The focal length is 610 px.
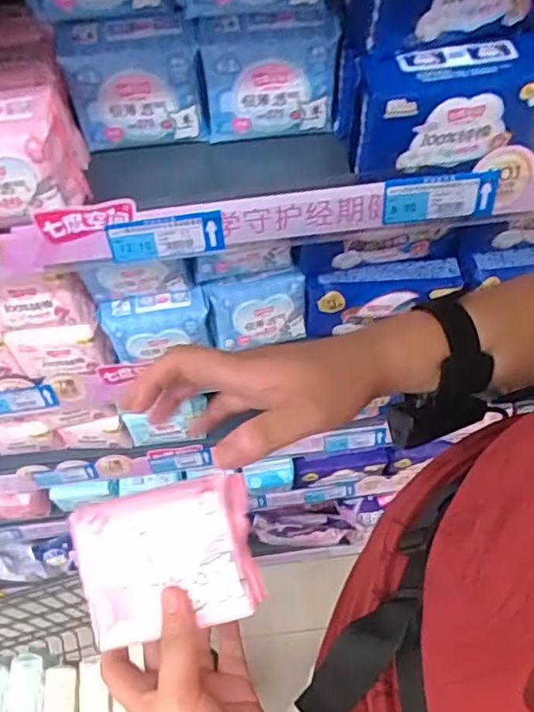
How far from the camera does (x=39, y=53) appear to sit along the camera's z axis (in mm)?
511

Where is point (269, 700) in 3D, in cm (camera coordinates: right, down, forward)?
(0.6, 77.1, 131.2)

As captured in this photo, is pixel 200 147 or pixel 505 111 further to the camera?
pixel 200 147

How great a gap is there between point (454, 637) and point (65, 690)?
0.740 m

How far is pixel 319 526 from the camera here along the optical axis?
1.240 m

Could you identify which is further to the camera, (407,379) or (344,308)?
(344,308)

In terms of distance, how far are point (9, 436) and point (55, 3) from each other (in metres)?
0.608

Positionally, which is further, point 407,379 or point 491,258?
point 491,258

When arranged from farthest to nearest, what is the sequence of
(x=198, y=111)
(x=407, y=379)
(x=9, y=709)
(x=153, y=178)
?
(x=9, y=709), (x=153, y=178), (x=198, y=111), (x=407, y=379)

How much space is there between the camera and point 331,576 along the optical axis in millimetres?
1473

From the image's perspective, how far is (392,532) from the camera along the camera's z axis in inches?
16.16

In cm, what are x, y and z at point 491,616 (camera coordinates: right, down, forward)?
(10.4, 12.1, 27.7)

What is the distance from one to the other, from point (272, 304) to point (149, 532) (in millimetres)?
365

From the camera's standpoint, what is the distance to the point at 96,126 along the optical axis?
0.545 metres

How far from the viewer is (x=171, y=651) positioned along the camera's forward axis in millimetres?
348

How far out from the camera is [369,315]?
2.332 feet

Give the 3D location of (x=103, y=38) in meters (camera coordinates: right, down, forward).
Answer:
(-0.131, -0.251, 0.507)

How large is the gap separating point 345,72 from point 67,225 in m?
0.262

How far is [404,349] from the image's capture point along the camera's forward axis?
39.7 cm

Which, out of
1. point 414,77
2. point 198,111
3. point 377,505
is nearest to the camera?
point 414,77

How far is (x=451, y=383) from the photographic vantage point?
0.410 m

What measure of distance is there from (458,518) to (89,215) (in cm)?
37.6

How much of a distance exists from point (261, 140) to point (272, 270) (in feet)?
0.512
